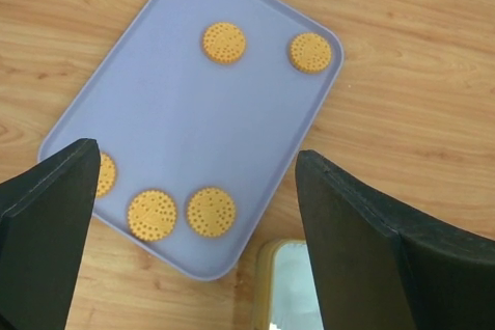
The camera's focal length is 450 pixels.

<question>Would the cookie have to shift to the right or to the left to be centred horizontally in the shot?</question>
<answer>right</answer>
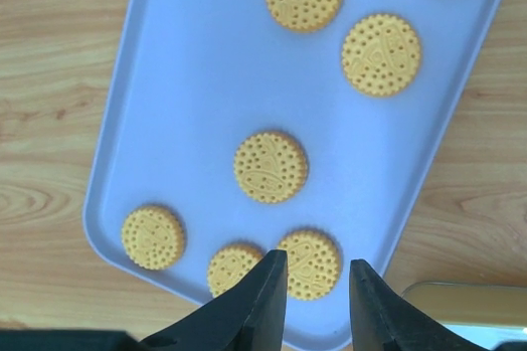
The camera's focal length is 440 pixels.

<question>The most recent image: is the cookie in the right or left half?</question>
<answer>right</answer>
